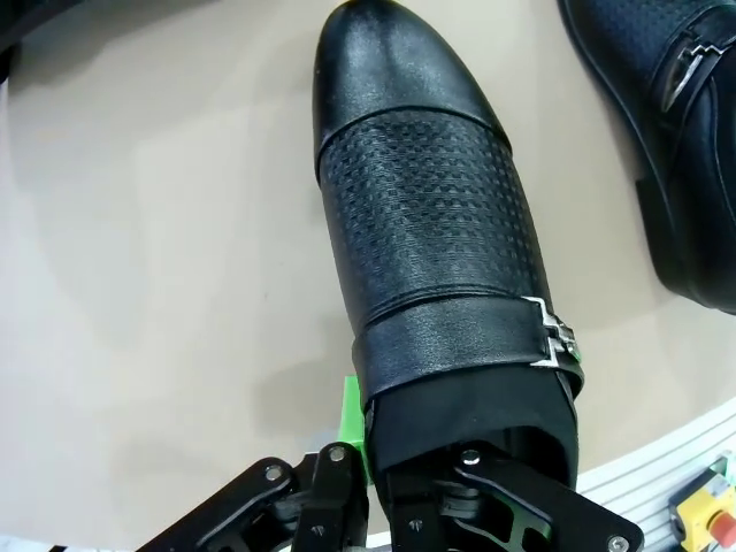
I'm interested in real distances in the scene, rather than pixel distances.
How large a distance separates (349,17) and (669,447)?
50.2cm

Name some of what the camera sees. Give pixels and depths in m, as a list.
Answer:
- shoe [427,230]: 0.129 m
- metal buckle [556,343]: 0.120 m

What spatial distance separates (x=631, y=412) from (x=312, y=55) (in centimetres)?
26.7

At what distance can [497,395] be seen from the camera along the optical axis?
104 millimetres

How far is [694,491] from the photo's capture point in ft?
1.132

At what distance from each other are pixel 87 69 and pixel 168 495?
260 millimetres

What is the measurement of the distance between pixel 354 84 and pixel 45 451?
299mm

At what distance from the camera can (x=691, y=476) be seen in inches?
14.34

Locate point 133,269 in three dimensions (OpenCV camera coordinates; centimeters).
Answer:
(-12.5, -0.7, 19.5)

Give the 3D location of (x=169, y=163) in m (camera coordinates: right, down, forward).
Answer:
(-0.102, -0.060, 0.189)

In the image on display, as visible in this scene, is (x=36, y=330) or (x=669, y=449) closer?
(x=36, y=330)

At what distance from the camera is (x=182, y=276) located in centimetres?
19.6

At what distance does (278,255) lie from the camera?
0.195 m

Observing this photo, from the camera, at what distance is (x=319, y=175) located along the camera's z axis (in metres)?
0.161

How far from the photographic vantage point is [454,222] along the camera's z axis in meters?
0.130

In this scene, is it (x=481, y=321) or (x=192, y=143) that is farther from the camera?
(x=192, y=143)

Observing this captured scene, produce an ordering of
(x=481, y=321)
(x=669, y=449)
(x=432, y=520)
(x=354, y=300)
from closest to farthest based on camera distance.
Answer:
(x=432, y=520)
(x=481, y=321)
(x=354, y=300)
(x=669, y=449)

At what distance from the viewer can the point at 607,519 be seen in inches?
2.71
